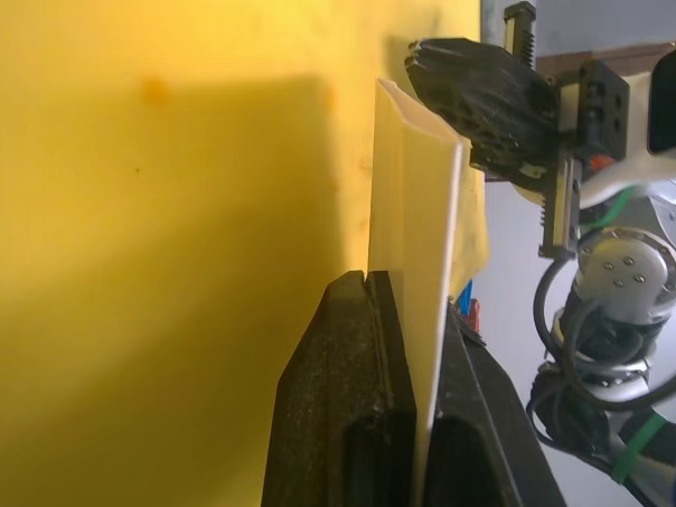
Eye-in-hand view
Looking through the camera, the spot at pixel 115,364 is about 6.8cm away.
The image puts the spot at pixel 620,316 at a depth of 28.0cm.
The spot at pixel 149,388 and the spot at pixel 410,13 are 17.6cm apart.
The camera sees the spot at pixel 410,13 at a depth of 18.3cm.
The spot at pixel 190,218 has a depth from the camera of 7.8cm.
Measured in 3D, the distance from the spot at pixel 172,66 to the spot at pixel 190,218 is 2.6cm.
